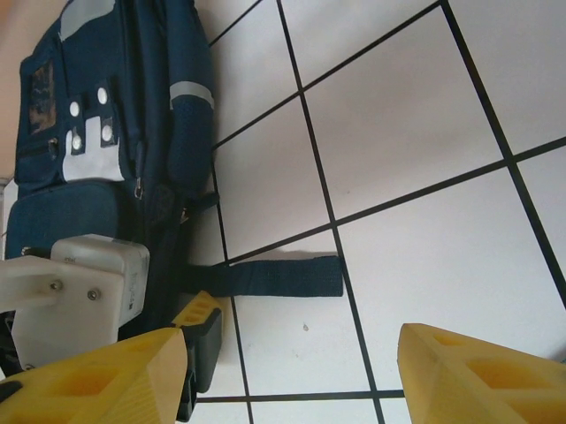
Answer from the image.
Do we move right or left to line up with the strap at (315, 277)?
The answer is right.
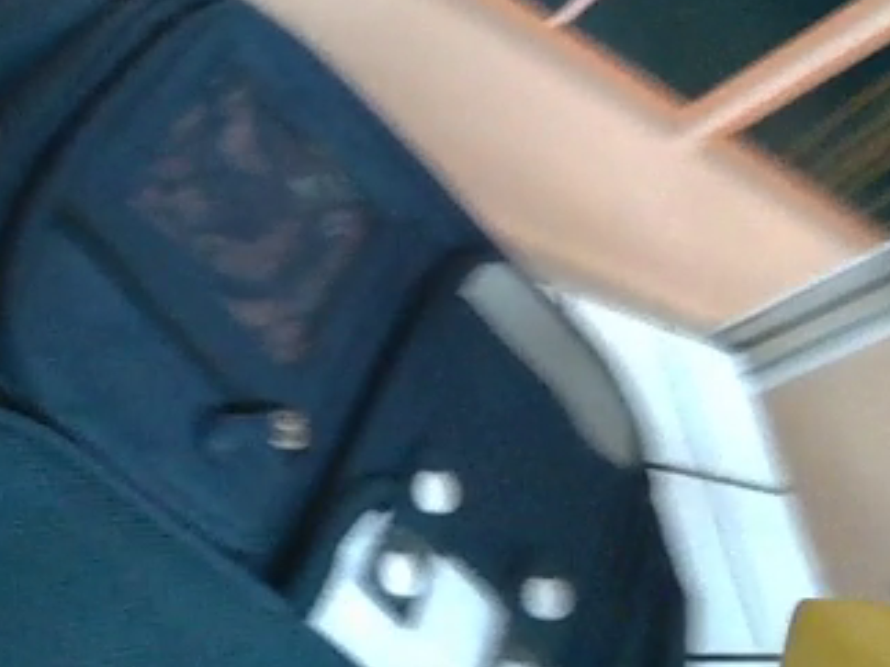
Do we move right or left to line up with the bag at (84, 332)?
The answer is left.
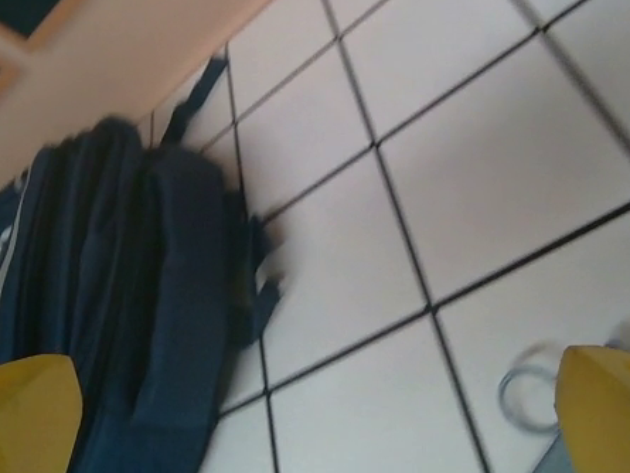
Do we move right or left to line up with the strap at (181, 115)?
The answer is left.
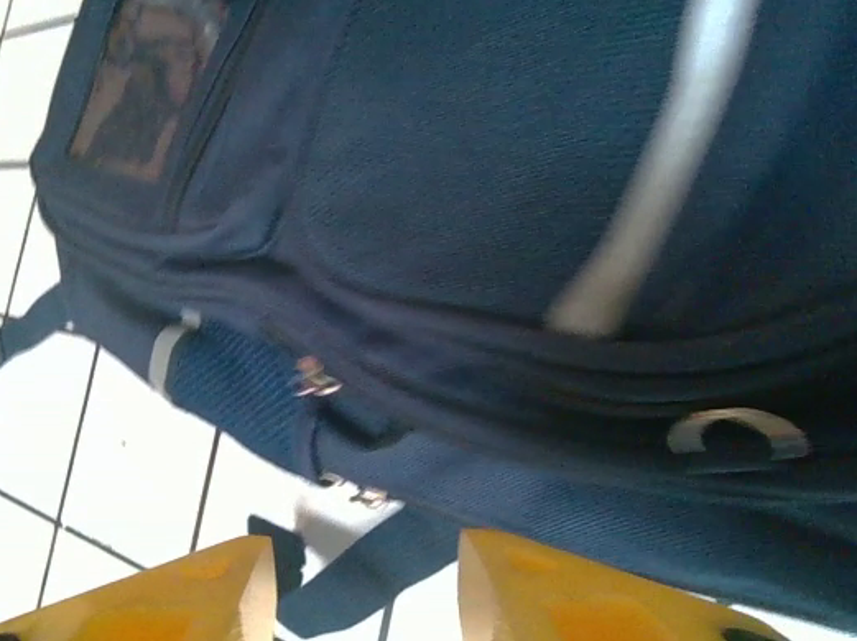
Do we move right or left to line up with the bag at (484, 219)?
The answer is right.
